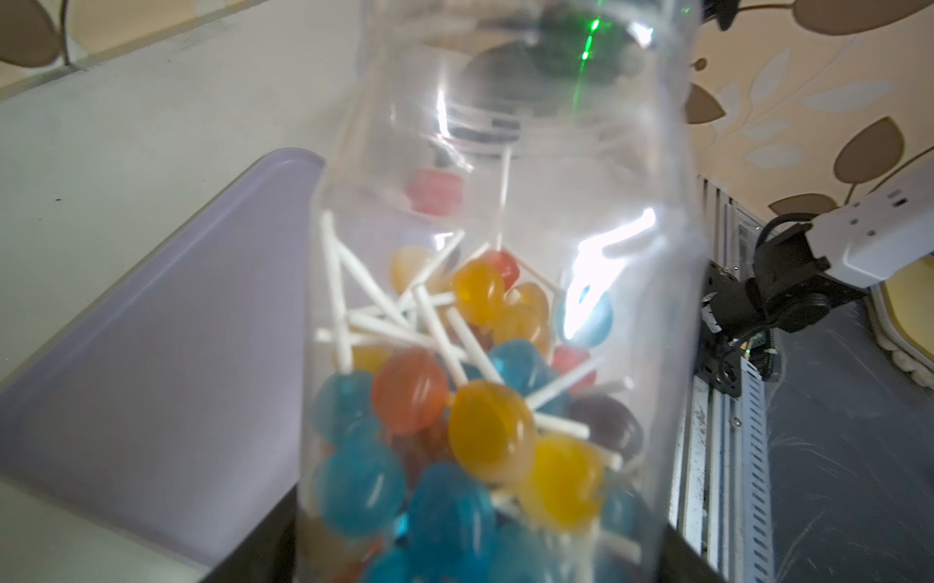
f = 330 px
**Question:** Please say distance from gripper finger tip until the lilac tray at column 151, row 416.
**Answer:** ~25.9 cm

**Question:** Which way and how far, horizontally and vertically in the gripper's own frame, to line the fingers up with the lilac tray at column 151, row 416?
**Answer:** 22.0 cm to the left / 8.8 cm down

